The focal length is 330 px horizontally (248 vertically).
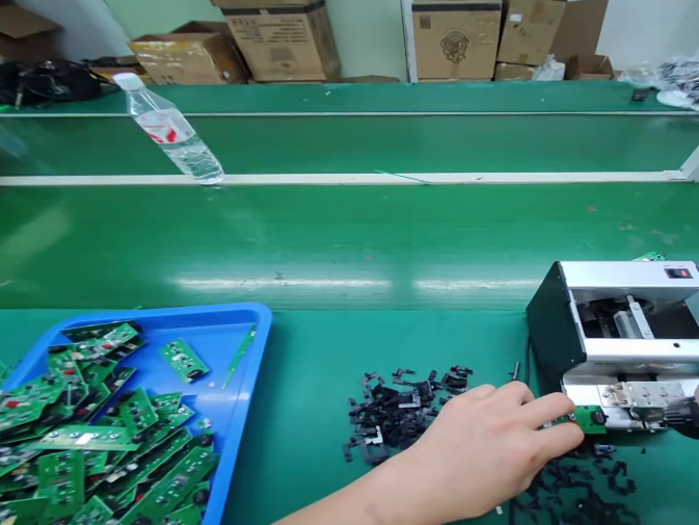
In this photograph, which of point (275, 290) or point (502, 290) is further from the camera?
point (275, 290)

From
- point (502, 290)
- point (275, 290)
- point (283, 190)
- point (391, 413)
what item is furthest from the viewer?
point (283, 190)

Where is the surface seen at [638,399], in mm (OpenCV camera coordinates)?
(226, 143, 197)

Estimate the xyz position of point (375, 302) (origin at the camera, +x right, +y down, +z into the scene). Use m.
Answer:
(0.037, 0.075, 0.463)

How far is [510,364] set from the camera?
13.33 inches

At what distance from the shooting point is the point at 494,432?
181mm

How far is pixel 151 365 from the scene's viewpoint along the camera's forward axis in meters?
0.453

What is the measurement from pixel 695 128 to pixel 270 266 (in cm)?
128.1

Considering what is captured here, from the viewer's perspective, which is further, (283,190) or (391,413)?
(283,190)

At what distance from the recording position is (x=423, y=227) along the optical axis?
57.8cm

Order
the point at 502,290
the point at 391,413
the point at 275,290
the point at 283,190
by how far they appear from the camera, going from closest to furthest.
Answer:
the point at 391,413 → the point at 502,290 → the point at 275,290 → the point at 283,190

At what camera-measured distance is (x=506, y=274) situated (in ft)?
1.477

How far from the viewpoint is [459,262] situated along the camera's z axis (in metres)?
0.489

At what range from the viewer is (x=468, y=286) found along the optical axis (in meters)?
0.445

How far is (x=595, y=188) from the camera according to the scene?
58.0 centimetres

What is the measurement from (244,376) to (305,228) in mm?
351

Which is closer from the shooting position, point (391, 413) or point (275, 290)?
point (391, 413)

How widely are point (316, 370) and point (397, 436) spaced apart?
0.467 ft

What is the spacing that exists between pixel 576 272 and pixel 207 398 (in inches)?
17.10

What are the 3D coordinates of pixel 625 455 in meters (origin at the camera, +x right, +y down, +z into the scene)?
(0.264, 0.250, 0.237)

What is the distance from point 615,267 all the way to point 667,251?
0.318m

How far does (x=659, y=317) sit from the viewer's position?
0.867ft

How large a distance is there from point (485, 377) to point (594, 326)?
14.8 centimetres
